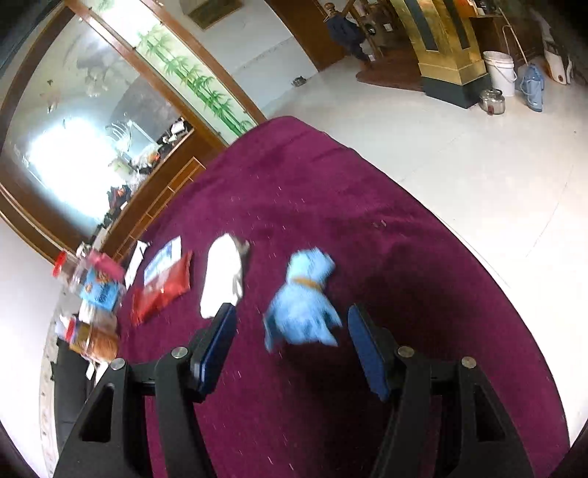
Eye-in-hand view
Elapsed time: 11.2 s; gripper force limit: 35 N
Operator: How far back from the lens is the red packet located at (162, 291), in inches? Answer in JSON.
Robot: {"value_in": 12.1}
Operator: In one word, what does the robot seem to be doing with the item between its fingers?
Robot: Grasping
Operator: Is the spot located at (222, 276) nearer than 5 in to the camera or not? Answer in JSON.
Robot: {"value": false}
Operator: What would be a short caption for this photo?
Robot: Gripper above a purple-covered table
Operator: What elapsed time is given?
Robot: The elapsed time is 11.2 s.
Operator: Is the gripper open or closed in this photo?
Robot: The gripper is open.
